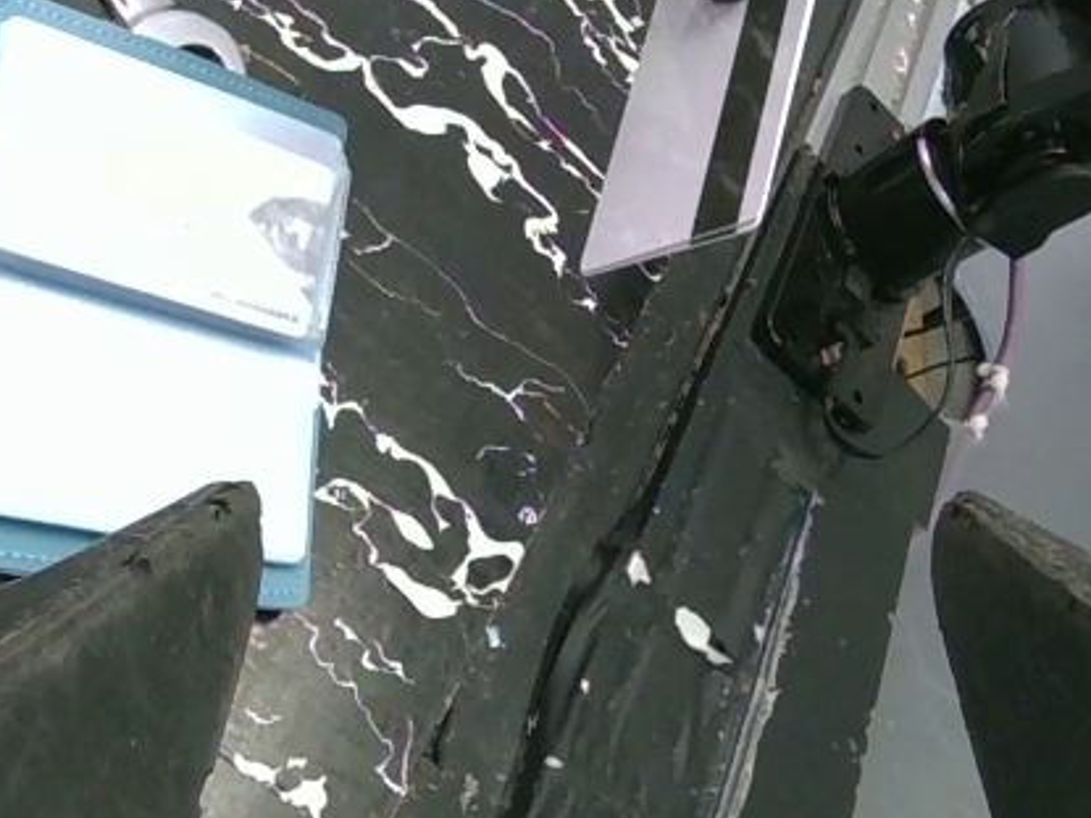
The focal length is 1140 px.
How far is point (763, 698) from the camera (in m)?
0.391
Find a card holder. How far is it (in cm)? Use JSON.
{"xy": [77, 401], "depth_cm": 27.5}
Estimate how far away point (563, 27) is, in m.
0.466
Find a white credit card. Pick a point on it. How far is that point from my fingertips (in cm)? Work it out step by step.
Where the fingertips would meet: at (592, 509), depth ≈ 14.9 cm
White credit card: at (177, 216), depth ≈ 30.1 cm
Ahead = object depth − fingertip depth = 30.1 − 14.9 = 15.2 cm
Right of the fingertips ≈ -11.3 cm
Down from the fingertips ≈ -5.9 cm
Distance = √(ahead² + right² + down²) = √(15.2² + (-11.3)² + (-5.9)²) = 19.8 cm
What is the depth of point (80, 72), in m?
0.297
